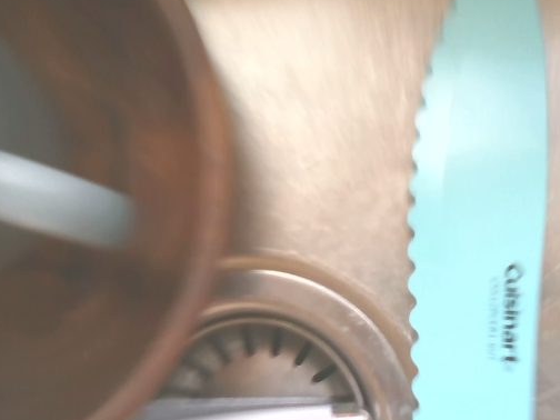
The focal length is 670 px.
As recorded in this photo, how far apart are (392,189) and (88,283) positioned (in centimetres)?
10.4

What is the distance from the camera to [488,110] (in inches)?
8.89

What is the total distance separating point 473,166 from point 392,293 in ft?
0.17

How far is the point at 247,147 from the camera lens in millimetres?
235

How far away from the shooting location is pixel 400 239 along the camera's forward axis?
0.23m

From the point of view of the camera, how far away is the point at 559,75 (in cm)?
22.5

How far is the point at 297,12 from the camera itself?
0.766ft

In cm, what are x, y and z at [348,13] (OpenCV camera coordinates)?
(2.4, -6.8, 23.2)

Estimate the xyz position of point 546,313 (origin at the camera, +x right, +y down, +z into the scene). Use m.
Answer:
(0.089, 0.035, 0.227)

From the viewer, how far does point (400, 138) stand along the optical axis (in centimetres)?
23.1

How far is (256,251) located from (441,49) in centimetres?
9.4

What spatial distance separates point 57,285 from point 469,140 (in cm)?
14.2

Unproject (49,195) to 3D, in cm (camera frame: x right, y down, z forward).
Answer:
(-5.3, -0.4, 15.7)

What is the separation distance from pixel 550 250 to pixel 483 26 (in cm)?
7.9

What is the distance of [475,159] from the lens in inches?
8.94

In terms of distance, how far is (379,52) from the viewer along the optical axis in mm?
232

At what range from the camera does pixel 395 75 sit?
0.23 m

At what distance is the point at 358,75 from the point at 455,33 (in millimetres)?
35
